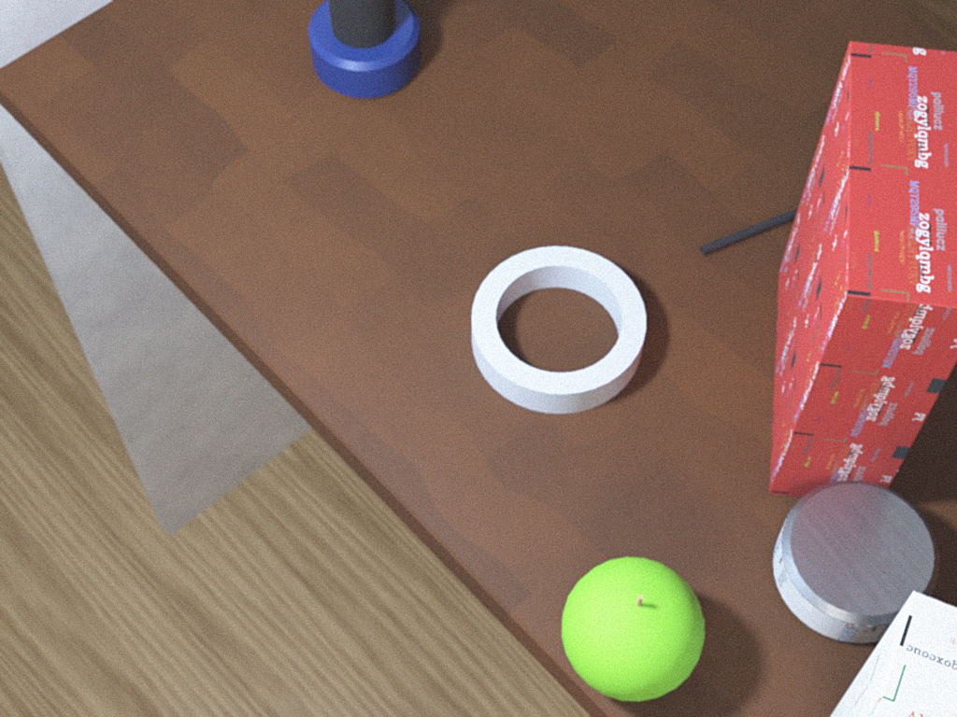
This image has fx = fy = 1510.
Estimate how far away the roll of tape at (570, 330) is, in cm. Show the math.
Actual size ≈ 10.3 cm
Edges: (472, 330), (645, 330)
Size in the image = 645 - 472 = 173 px
Distance = focal length × actual size / size in the image = 1510 × 10.3 / 173 = 89.9 cm
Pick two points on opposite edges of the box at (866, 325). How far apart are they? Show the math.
Actual size ≈ 23.7 cm
Edges: (860, 480), (879, 44)
Size in the image = √((879 - 860)² + (480 - 44)²) = 436 px
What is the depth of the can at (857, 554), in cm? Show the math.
Actual size ≈ 8.8 cm
Edges: (793, 612), (912, 505)
Size in the image = √((912 - 793)² + (612 - 505)²) = 160 px
Distance = focal length × actual size / size in the image = 1510 × 8.8 / 160 = 83.1 cm
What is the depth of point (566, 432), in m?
0.888
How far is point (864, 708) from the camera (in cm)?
65.8
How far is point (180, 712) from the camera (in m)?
1.572
